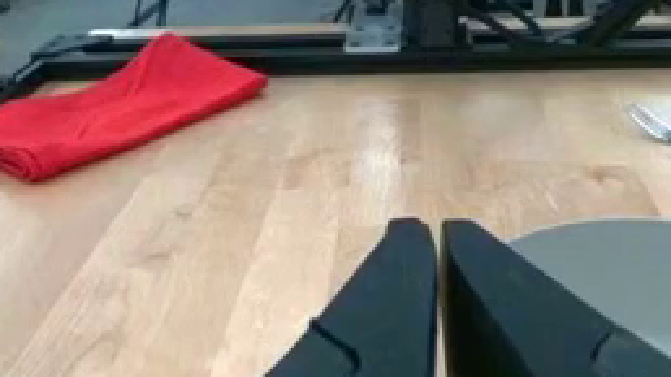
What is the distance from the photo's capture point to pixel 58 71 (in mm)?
791

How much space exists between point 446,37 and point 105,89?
0.30 metres

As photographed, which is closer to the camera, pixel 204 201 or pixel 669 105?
pixel 204 201

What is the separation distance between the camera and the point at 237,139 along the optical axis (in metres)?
0.64

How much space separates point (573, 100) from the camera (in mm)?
675

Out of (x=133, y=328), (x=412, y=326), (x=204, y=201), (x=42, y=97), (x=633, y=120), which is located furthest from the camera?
(x=42, y=97)

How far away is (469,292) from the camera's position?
0.09 m

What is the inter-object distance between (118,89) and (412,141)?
264 millimetres

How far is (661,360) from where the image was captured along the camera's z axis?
0.07m

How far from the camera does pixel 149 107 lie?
2.255ft

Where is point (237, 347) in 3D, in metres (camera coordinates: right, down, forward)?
(-0.046, 0.074, 0.409)

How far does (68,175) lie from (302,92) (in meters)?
0.22

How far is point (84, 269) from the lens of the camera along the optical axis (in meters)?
0.48

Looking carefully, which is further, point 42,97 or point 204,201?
point 42,97

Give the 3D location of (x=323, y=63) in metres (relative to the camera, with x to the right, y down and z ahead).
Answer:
(-0.010, -0.116, 0.769)

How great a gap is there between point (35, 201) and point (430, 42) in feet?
1.23

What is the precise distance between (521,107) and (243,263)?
297mm

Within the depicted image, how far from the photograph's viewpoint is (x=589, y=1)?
109.7cm

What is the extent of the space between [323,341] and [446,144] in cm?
54.7

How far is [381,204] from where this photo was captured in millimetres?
532

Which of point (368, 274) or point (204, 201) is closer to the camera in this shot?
point (368, 274)

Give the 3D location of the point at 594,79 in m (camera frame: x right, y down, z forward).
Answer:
(0.225, -0.096, 0.719)

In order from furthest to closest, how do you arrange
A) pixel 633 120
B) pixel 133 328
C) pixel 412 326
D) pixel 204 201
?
1. pixel 633 120
2. pixel 204 201
3. pixel 133 328
4. pixel 412 326
